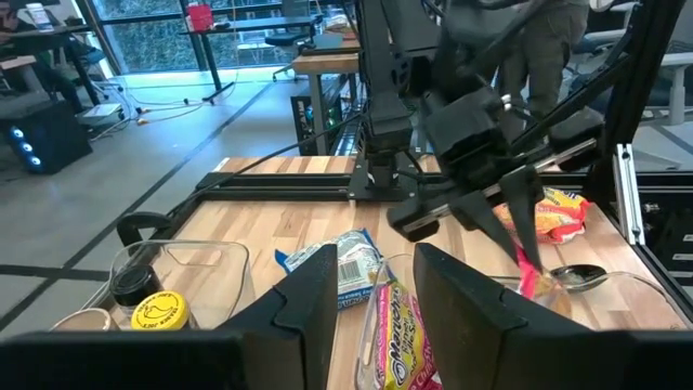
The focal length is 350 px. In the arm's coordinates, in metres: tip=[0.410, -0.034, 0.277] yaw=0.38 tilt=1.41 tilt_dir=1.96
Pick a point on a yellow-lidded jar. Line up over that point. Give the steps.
Yellow-lidded jar: pixel (162, 313)
Spot straight below the gripper: below the picture
Gap right in the picture: about -0.196 m
Gap up in the picture: about 0.143 m
Picture right, in the arm's axes = (cos(yaw), sin(yaw)) = (cos(0.38), sin(0.38)) = (0.929, 0.371)
Picture up, in the arm's axes = (-sin(yaw), cos(yaw)) = (-0.371, 0.929)
Move = gap right * picture right + gap up * picture up = -0.196 * (0.929, 0.371) + 0.143 * (-0.371, 0.929) = (-0.235, 0.060) m
Goal = tip + move = (0.410, -0.034) + (-0.235, 0.060) = (0.175, 0.026) m
Distance to move = sqrt((-0.235)^2 + 0.060^2) = 0.243 m
Already lined up (within 0.02 m)? 0.243 >= 0.02, so no
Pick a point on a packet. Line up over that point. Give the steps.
Packet: pixel (360, 258)
Spot straight below the gripper: below the picture
Gap right in the picture: about -0.015 m
Gap up in the picture: about 0.271 m
Picture right, in the arm's axes = (cos(yaw), sin(yaw)) = (cos(0.38), sin(0.38)) = (0.929, 0.371)
Picture up, in the arm's axes = (-sin(yaw), cos(yaw)) = (-0.371, 0.929)
Move = gap right * picture right + gap up * picture up = -0.015 * (0.929, 0.371) + 0.271 * (-0.371, 0.929) = (-0.114, 0.246) m
Goal = tip + move = (0.410, -0.034) + (-0.114, 0.246) = (0.296, 0.212) m
Distance to move = sqrt((-0.114)^2 + 0.246^2) = 0.271 m
Already lined up (within 0.02 m)? 0.271 >= 0.02, so no
